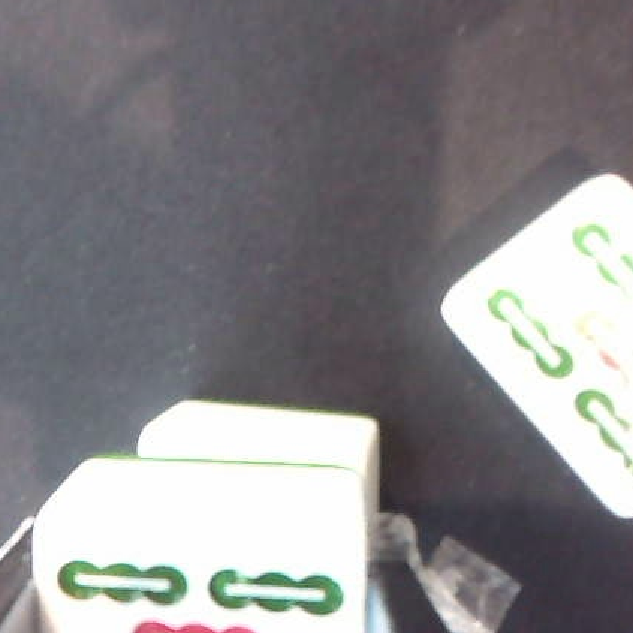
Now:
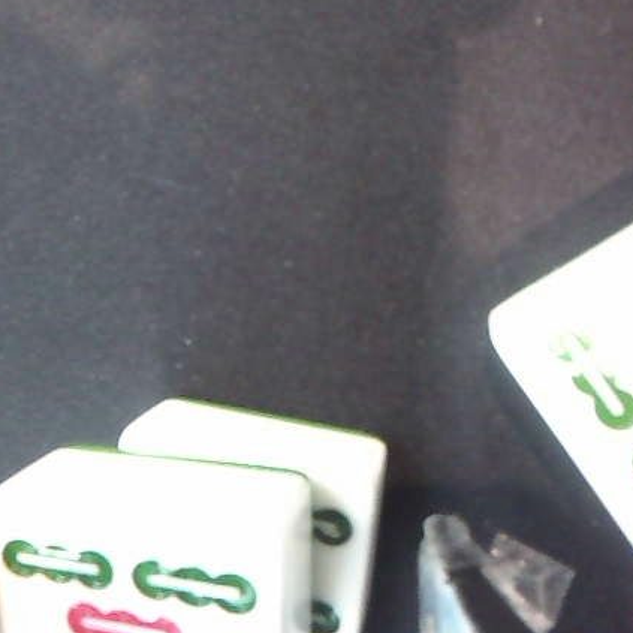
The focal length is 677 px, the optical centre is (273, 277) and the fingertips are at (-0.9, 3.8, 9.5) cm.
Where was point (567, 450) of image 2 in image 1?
[517, 402]
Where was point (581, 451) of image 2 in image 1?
[529, 401]
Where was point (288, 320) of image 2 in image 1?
[275, 319]
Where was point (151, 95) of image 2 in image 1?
[138, 132]
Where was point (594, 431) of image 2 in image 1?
[537, 382]
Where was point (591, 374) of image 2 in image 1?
[528, 332]
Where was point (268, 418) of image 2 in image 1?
[273, 410]
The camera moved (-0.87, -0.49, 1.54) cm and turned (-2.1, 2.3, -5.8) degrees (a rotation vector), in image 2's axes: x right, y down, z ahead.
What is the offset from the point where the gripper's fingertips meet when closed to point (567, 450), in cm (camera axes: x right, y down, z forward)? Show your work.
Same point in image 1: (517, 402)
Lens distortion: small
Corrected for the turn = (517, 402) rotated by (2.1, -2.3, 5.8) degrees = (473, 397)
Parallax in x = 473 - 567 = -94 px
Pixels from centre = 473 - 273 = 200 px
Depth = (focal length * move right - pixels from centre * move ahead) / parallax = (677 * (-0.87) - 200 * 1.54) / (-94) = (-588.99 - 308) / (-94) = -896.99 / (-94) = 9.5 cm
Right of the camera = (x - centre x) * depth / focal length = (567 - 273) * 9.5 / 677 = 4.1 cm
Down from the camera = (y - centre y) * depth / focal length = (450 - 277) * 9.5 / 677 = 2.4 cm
From the fingertips = (right, down, depth) - fingertips = (4.1, 2.4, 9.5) - (-0.9, 3.8, 9.5) = (5.0, -1.4, 0.0) cm
Would the fingertips close on that exact spot? no
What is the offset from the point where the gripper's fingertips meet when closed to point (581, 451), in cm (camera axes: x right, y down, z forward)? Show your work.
Same point in image 1: (529, 401)
Lens distortion: small
Corrected for the turn = (529, 401) rotated by (2.1, -2.3, 5.8) degrees = (485, 397)
Parallax in x = 485 - 581 = -96 px
Pixels from centre = 485 - 273 = 212 px
Depth = (focal length * move right - pixels from centre * move ahead) / parallax = (677 * (-0.87) - 212 * 1.54) / (-96) = (-588.99 - 326.48) / (-96) = -915.47 / (-96) = 9.5 cm
Right of the camera = (x - centre x) * depth / focal length = (581 - 273) * 9.5 / 677 = 4.3 cm
Down from the camera = (y - centre y) * depth / focal length = (451 - 277) * 9.5 / 677 = 2.4 cm
From the fingertips = (right, down, depth) - fingertips = (4.3, 2.4, 9.5) - (-0.9, 3.8, 9.5) = (5.2, -1.4, 0.0) cm
Would the fingertips close on that exact spot? no
